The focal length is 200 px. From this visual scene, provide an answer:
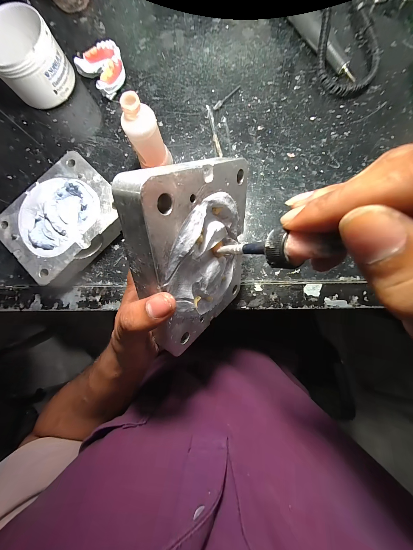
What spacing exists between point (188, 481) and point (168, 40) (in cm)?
53.0

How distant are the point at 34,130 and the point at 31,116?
2.5 centimetres

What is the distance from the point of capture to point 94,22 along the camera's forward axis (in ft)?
1.04

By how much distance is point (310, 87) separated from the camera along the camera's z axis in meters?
0.28

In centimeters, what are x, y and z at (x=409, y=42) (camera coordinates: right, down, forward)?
(27.6, -31.5, 27.4)

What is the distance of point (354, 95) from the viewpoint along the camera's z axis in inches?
10.76

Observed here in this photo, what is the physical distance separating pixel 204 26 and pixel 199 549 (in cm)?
55.5

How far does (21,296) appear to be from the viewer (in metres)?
0.27

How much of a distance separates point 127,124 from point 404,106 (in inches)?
13.86

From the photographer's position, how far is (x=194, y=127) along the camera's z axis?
0.28 metres

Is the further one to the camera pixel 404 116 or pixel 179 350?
pixel 404 116

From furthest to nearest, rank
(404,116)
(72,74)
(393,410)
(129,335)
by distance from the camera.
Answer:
(393,410), (72,74), (404,116), (129,335)

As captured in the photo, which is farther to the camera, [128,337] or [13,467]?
[13,467]

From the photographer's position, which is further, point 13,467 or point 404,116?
point 404,116

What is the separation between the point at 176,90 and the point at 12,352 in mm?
1182

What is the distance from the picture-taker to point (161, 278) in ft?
0.41

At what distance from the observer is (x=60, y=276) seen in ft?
0.78

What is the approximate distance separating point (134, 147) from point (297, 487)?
0.35m

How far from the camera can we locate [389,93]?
26.9 centimetres

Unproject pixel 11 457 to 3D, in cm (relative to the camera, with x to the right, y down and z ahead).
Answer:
(-22.2, 20.8, 23.0)

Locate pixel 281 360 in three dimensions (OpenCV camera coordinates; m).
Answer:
(0.195, 0.221, 0.523)

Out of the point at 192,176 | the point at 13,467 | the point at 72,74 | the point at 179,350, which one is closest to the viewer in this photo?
the point at 192,176

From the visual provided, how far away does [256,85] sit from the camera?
28.5 centimetres
